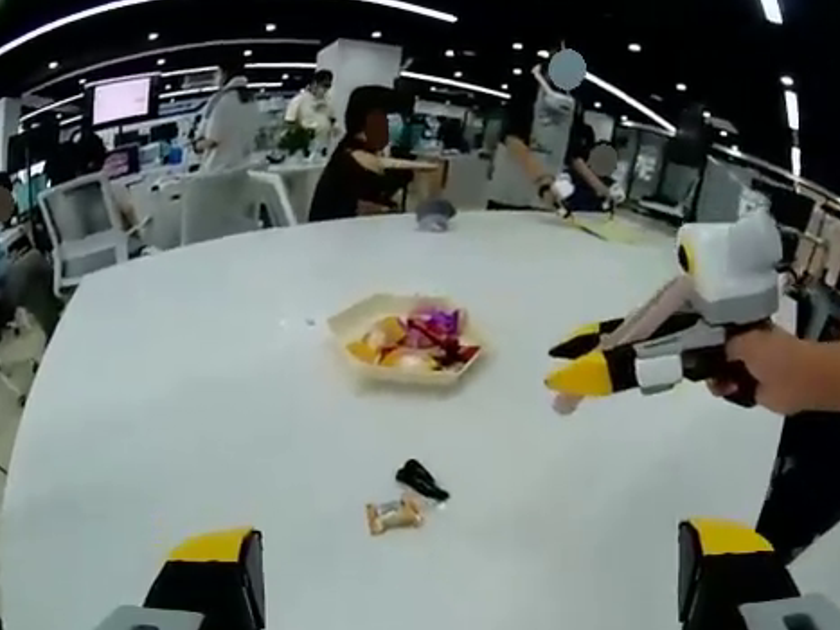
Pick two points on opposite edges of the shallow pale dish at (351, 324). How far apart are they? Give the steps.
Real size ≈ 20.4 cm
Edge pixels: (331, 336), (485, 343)
Size in pixels = √((485 − 331)² + (343 − 336)²) = 154 px
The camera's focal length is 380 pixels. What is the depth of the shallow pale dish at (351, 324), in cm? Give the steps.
Distance from the camera = focal length × real size / size in pixels = 380 × 20.4 / 154 = 50.3 cm
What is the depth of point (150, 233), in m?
1.375
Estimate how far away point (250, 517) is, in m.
0.256
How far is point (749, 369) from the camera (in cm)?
22.7
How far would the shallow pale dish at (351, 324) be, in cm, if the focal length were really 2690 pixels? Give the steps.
Distance from the camera = focal length × real size / size in pixels = 2690 × 20.4 / 154 = 356.3 cm
